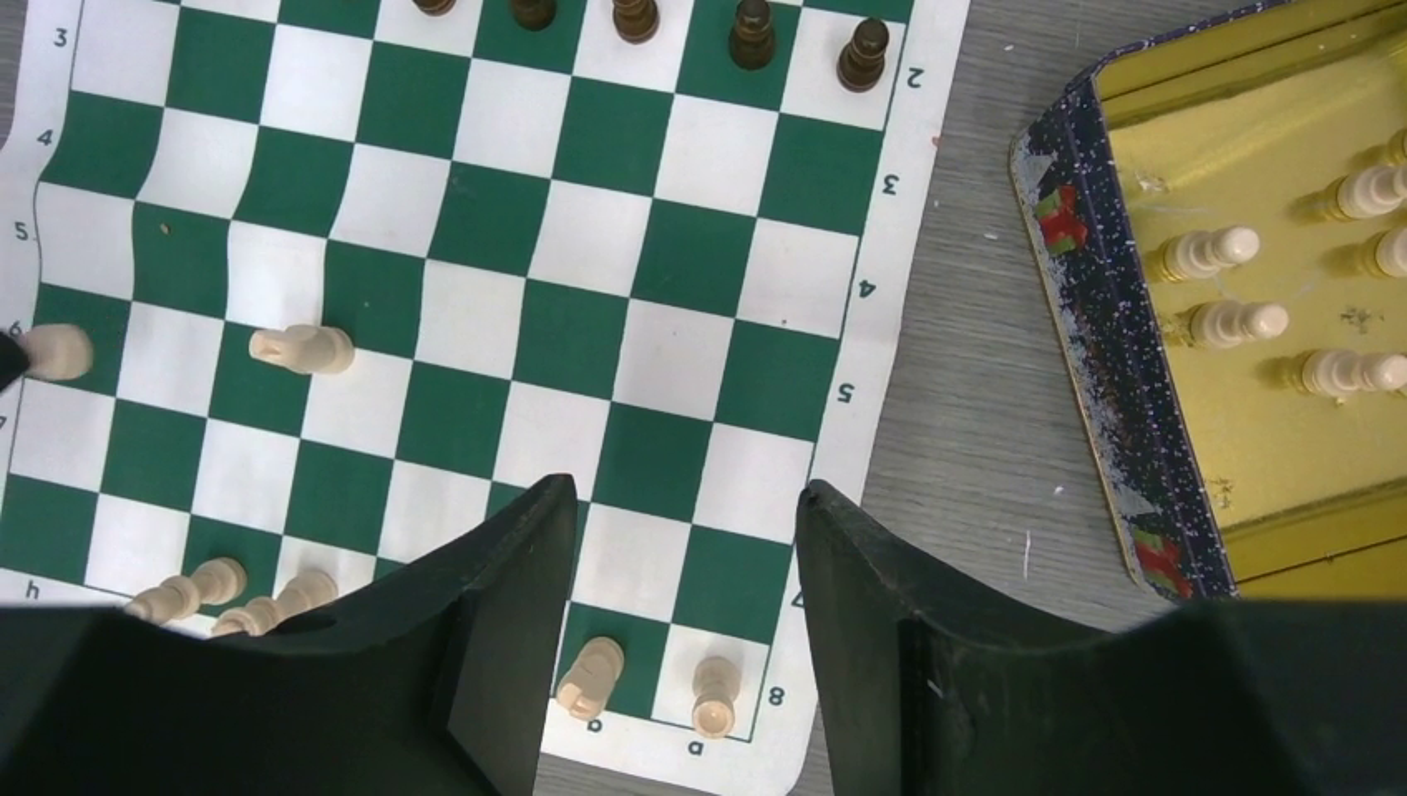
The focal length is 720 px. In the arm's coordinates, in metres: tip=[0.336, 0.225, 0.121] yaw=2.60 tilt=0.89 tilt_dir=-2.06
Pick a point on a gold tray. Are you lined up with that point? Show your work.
Gold tray: pixel (1263, 450)
Spot straight below the gripper: (706, 461)
Offset right in the picture ≈ 0.187 m
Offset up in the picture ≈ 0.004 m
Picture right, in the arm's axes = (cos(yaw), sin(yaw)) = (cos(2.60), sin(2.60)) = (-0.857, 0.516)
Picture up, in the arm's axes = (-sin(yaw), cos(yaw)) = (-0.516, -0.857)
Move = offset right × picture right + offset up × picture up = 0.187 × (-0.857, 0.516) + 0.004 × (-0.516, -0.857) = (-0.162, 0.093) m
New position = tip + move = (0.336, 0.225) + (-0.162, 0.093) = (0.174, 0.318) m
Length of the move = √((-0.162)² + 0.093²) = 0.187 m
Lined up (within 0.02 m)? 0.187 ≥ 0.02, so no
